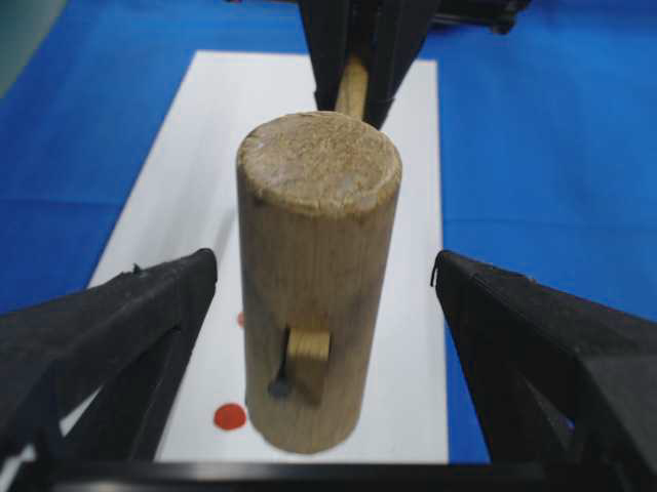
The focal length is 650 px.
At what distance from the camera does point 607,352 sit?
9.3 cm

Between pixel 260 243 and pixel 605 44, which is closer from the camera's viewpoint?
pixel 260 243

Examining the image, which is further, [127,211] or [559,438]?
[127,211]

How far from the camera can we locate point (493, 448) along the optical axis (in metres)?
0.126

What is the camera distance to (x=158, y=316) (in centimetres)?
12.8

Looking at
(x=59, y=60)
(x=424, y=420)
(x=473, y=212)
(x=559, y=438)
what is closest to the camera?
(x=559, y=438)

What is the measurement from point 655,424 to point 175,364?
0.093m

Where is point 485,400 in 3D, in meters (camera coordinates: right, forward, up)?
(0.034, 0.132, -0.032)

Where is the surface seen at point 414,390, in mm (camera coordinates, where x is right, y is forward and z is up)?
(51, 343, -77)

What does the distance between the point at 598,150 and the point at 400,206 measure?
16.9 centimetres

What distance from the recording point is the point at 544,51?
0.584 metres

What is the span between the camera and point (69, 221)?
0.443 meters

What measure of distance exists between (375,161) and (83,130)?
0.404 m

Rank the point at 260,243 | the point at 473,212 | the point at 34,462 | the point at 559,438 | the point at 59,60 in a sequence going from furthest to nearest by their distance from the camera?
the point at 59,60 > the point at 473,212 > the point at 260,243 > the point at 559,438 > the point at 34,462

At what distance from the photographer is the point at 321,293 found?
172 millimetres

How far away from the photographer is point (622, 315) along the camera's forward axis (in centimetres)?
11.0

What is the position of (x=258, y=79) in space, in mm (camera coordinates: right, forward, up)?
(-50, 558, 140)

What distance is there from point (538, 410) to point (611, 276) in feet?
1.011

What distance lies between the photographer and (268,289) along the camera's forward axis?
177 mm

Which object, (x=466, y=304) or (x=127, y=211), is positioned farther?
(x=127, y=211)

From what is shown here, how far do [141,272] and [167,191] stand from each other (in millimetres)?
329

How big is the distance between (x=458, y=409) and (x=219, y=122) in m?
0.296

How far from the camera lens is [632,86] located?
545 millimetres
